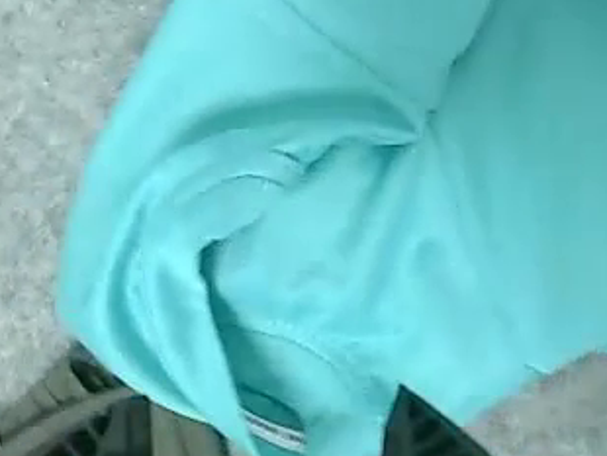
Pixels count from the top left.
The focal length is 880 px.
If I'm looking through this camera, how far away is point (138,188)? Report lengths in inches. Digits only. 9.7
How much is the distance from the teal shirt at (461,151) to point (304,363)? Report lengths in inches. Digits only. 3.0
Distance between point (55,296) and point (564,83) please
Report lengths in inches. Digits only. 6.5
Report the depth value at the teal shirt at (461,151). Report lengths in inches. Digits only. 9.5
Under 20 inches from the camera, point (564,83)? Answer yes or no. yes
